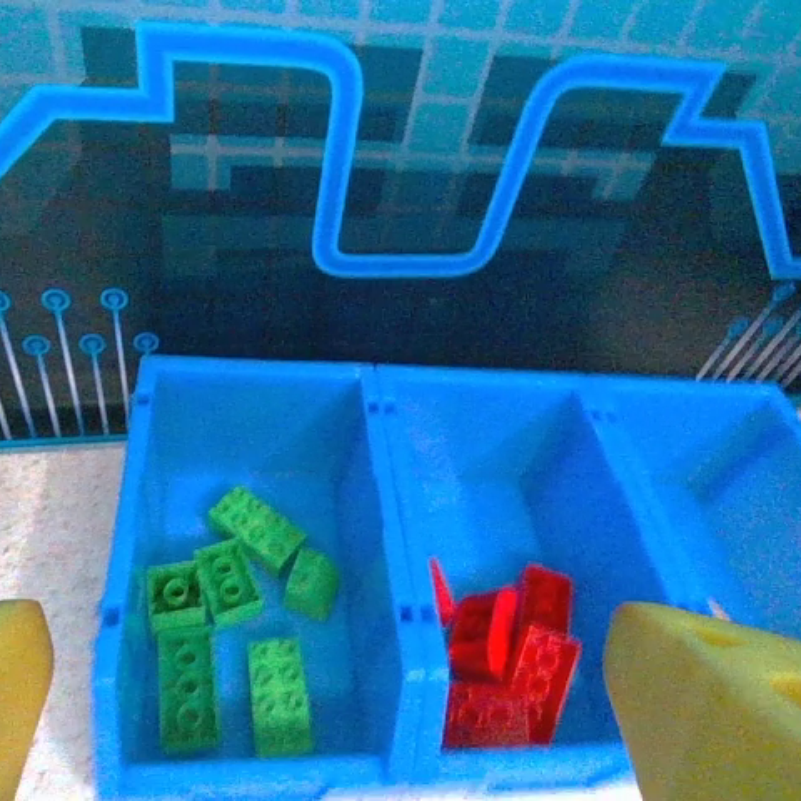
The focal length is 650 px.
<question>In the camera view, is neither 'the gripper is right of the red lego at (x=546, y=591)' nor 'the red lego at (x=546, y=591) is left of the gripper' false?</question>
<answer>No.</answer>
<question>Is the strip of image to the left of the red lego at (x=546, y=591) wider than the strip to its right?</question>
<answer>Yes.</answer>
